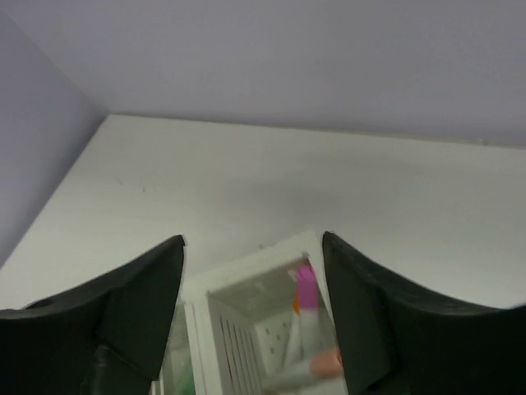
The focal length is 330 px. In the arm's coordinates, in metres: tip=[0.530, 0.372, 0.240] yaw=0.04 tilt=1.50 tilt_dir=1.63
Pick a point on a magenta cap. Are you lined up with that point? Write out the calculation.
Magenta cap: pixel (307, 287)
Where the gripper would land if lowered straight down: (296, 300)
Error right in the image ≈ 0.010 m
Error up in the image ≈ 0.004 m
Image right, in the arm's axes = (cos(yaw), sin(yaw)) = (cos(0.04), sin(0.04)) = (0.999, 0.040)
Image up, in the arm's axes = (-sin(yaw), cos(yaw)) = (-0.040, 0.999)
Move = error right * image right + error up * image up = 0.010 * (0.999, 0.040) + 0.004 * (-0.040, 0.999) = (0.010, 0.004) m
New position = tip + move = (0.530, 0.372) + (0.010, 0.004) = (0.540, 0.376) m
Length of the move = sqrt(0.010^2 + 0.004^2) = 0.011 m
Lined up (within 0.02 m)? 0.011 < 0.02, so yes
